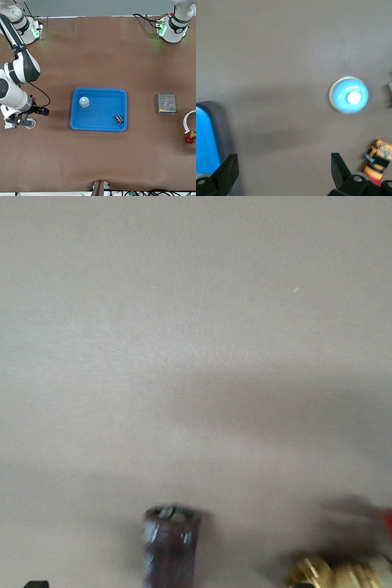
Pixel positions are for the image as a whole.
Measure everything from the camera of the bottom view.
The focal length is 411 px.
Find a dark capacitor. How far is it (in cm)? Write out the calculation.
Position in the image: (170, 570)
Endpoints: (143, 569), (194, 574)
Size in the image = sqrt((194 - 143)^2 + (574 - 569)^2) = 51 px
Physical size ≈ 2.6 cm
Distance from the camera = focal length * physical size / size in the image = 411 * 2.6 / 51 = 21.0 cm
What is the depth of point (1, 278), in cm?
21.4
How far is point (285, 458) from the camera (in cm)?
21.3
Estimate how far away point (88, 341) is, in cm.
21.4
